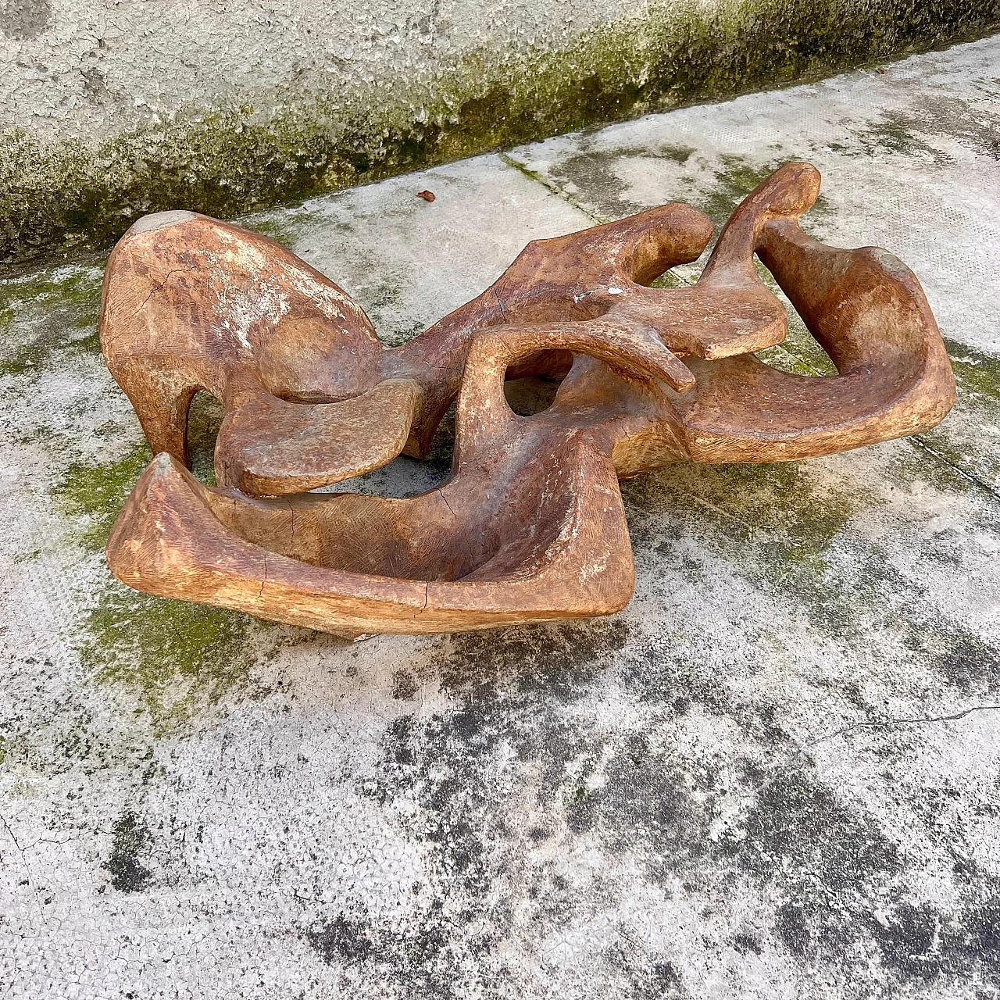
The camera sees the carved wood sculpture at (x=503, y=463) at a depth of 179 centimeters.
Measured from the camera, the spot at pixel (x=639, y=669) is 179 centimeters away.
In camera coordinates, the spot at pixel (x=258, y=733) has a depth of 173 centimeters.
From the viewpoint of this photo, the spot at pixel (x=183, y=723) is 174 centimeters away.
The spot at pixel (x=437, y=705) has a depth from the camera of 175 centimeters.
